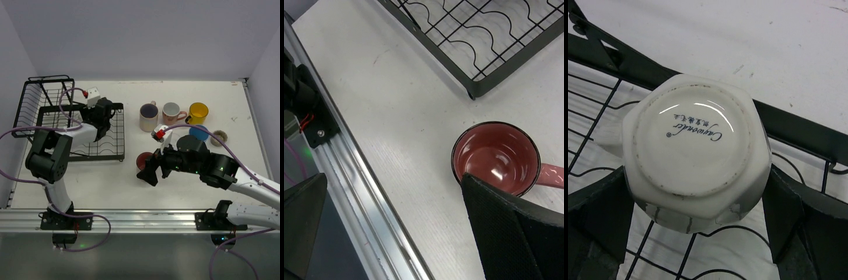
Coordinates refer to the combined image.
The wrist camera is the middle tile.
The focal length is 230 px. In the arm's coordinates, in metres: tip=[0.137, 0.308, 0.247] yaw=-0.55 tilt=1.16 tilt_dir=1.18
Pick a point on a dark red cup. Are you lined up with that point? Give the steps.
Dark red cup: pixel (495, 158)
Where the gripper would land, going straight down: (444, 191)
Offset right in the image ≈ 0.076 m
Offset up in the image ≈ 0.039 m
Image right, in the arm's axes = (cos(yaw), sin(yaw)) = (cos(-0.55), sin(-0.55)) = (0.853, -0.523)
Image up, in the arm's axes = (-sin(yaw), cos(yaw)) = (0.523, 0.853)
Move = offset right × image right + offset up × image up = 0.076 × (0.853, -0.523) + 0.039 × (0.523, 0.853) = (0.085, -0.006) m
Goal = tip + move = (0.137, 0.308) + (0.085, -0.006) = (0.222, 0.302) m
Distance to move = √(0.085² + (-0.006)²) = 0.085 m
Lined up (within 0.02 m)? 0.085 ≥ 0.02, so no
